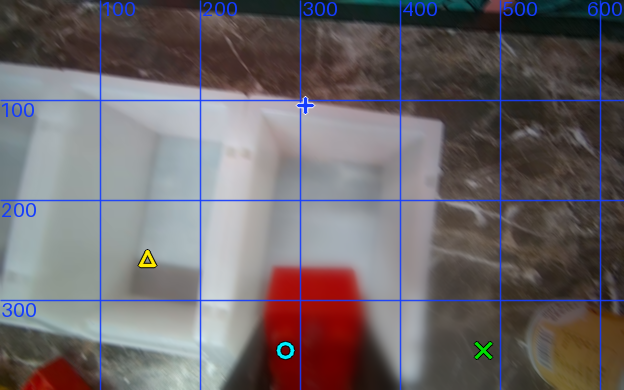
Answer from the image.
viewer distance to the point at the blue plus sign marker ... 133 millimetres
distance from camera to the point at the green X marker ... 196 millimetres
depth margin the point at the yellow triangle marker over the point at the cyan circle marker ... 137 millimetres
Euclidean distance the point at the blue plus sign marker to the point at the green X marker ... 247 millimetres
